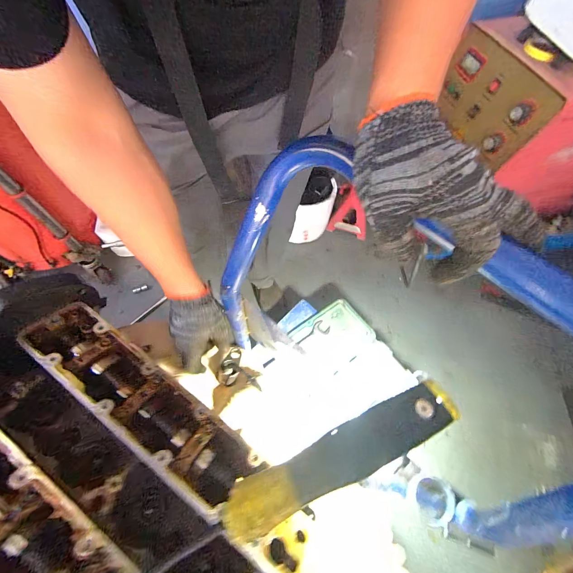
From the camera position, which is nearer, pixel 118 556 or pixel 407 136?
pixel 407 136

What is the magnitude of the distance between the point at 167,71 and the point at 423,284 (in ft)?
3.787

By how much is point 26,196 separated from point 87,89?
0.776 m

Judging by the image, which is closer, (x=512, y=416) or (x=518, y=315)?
(x=512, y=416)

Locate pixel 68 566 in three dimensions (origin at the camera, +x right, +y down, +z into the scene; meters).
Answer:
(-0.206, 0.265, 0.262)

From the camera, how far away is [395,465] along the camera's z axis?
1.144 ft

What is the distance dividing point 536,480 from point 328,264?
1.022m

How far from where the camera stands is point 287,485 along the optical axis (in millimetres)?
282

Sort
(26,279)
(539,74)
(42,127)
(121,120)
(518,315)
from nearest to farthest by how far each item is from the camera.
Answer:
(42,127) < (121,120) < (539,74) < (26,279) < (518,315)

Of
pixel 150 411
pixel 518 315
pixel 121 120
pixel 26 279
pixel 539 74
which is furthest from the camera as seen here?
pixel 518 315

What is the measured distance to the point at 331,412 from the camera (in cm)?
78.2

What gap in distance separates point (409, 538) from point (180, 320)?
0.976 meters

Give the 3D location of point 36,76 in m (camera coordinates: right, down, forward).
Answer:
(-0.200, -0.168, 0.222)

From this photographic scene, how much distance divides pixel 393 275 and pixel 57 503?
1.196 metres

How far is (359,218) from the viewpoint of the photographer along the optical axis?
123.9 centimetres

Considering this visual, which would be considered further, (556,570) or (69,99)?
(556,570)

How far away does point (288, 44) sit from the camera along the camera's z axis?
348mm

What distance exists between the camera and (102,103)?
267mm

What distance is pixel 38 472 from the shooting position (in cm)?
28.0

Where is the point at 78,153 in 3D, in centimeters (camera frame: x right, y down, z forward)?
(-19.5, -12.5, 26.1)

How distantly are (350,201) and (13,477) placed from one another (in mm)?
1224

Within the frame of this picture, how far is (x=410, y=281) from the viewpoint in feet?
3.904

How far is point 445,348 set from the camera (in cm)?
109.6
